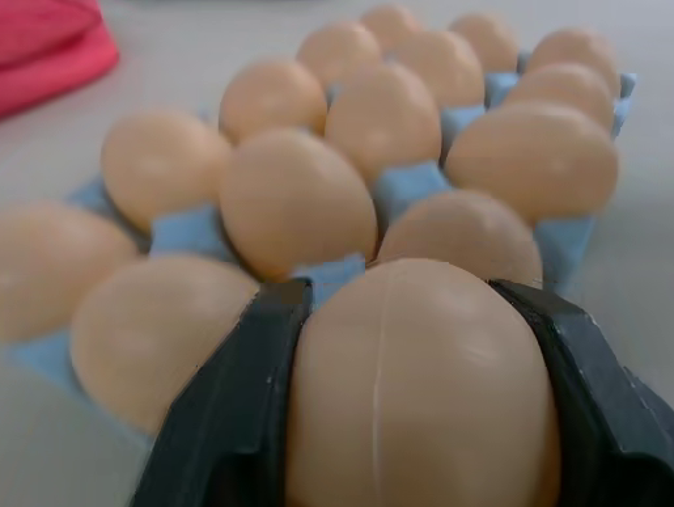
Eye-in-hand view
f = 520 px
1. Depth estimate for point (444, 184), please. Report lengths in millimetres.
153 millimetres
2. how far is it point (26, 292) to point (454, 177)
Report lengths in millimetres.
117 millimetres
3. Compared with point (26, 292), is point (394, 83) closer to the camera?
No
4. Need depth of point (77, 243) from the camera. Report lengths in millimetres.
122 millimetres
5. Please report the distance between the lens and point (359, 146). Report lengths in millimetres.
160 millimetres
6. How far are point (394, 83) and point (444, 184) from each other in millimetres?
39 millimetres
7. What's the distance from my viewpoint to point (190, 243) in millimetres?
141 millimetres
